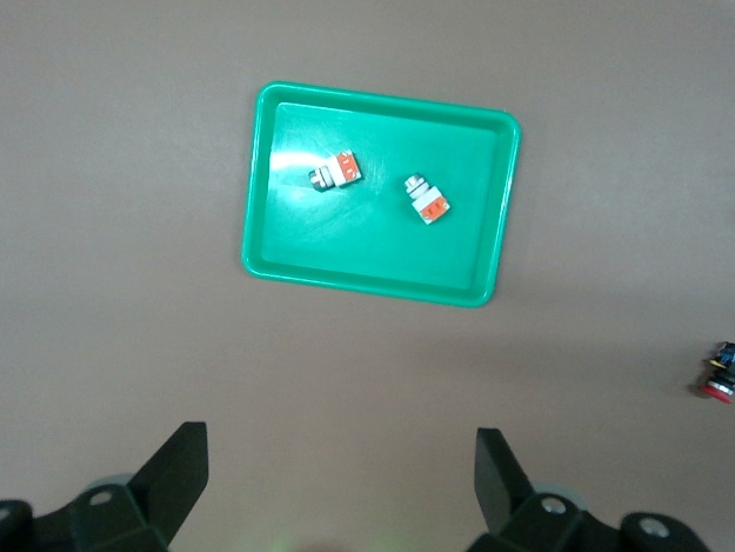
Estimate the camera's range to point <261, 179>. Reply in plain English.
Its depth is about 60.7 cm.

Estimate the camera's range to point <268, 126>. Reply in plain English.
Its depth is about 59.7 cm.

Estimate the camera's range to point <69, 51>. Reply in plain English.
Its depth is about 59.9 cm.

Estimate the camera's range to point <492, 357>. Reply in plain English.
Its depth is about 63.9 cm.

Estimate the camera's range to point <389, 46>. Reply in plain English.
Its depth is about 58.6 cm.

